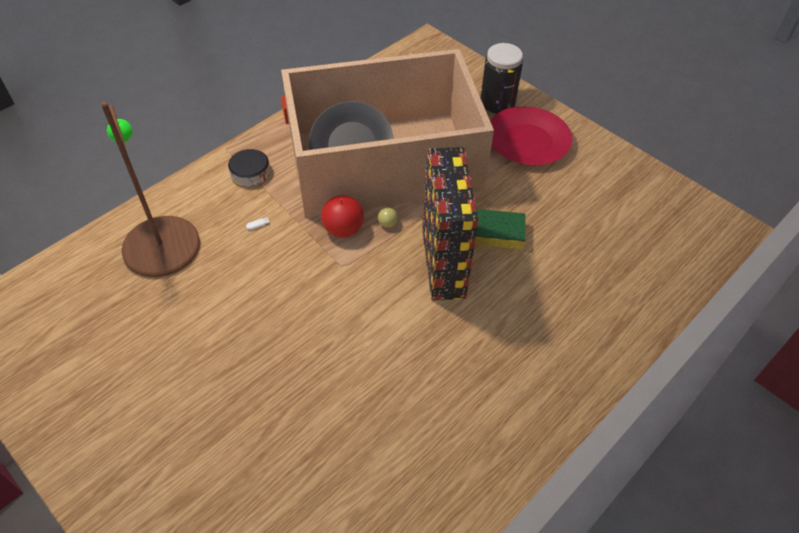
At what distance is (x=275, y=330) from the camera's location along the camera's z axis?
50.69 inches

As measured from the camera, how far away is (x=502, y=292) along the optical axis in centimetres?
134.5

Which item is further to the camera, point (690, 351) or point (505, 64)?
point (505, 64)

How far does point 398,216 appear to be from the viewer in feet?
4.773

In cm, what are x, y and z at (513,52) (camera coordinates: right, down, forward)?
(25.0, -47.1, 156.2)

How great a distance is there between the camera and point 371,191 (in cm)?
142.8

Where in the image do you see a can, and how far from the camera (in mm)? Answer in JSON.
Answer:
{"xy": [249, 167], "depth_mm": 1483}

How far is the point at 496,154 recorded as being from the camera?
1.568 metres

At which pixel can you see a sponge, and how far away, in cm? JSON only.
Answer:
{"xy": [501, 229], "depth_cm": 139.8}

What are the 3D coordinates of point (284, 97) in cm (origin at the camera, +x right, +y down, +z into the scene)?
(-26.1, -38.3, 160.7)

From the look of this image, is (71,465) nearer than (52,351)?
Yes

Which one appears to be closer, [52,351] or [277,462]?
[277,462]

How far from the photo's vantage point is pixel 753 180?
8.664ft

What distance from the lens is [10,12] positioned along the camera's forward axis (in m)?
3.216

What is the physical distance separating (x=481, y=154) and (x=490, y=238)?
0.169 m

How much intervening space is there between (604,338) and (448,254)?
33.2 centimetres

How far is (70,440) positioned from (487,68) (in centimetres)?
110.6

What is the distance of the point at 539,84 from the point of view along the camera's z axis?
9.709 ft

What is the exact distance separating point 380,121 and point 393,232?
0.769 feet
